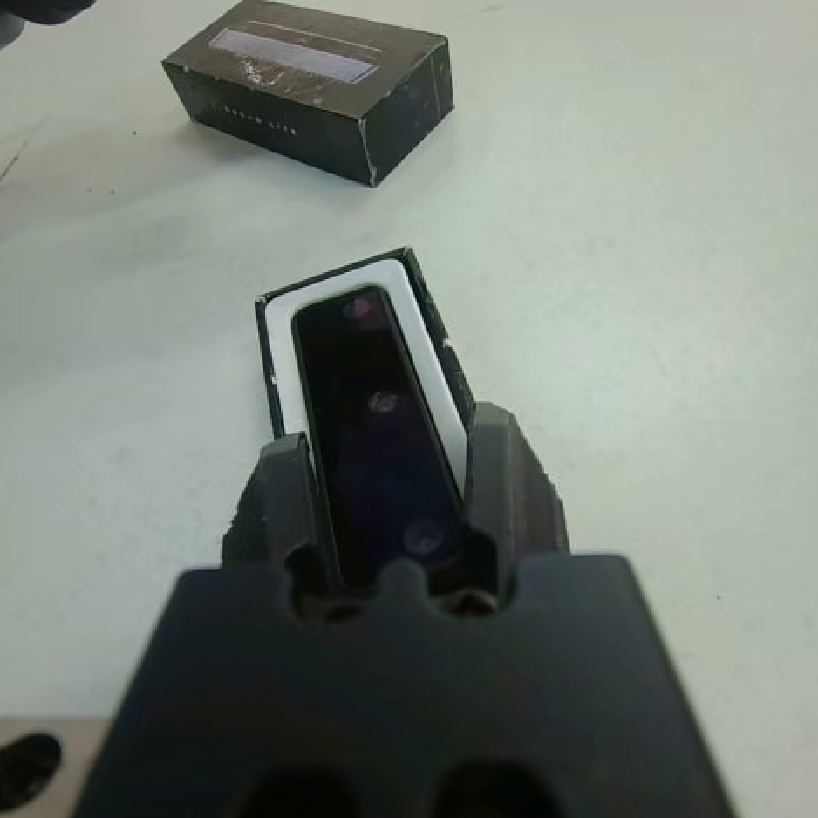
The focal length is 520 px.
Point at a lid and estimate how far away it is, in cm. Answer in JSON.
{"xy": [309, 88], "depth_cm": 17.9}
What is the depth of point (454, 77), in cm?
21.1
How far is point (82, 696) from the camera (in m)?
0.121
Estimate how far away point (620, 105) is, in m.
0.189
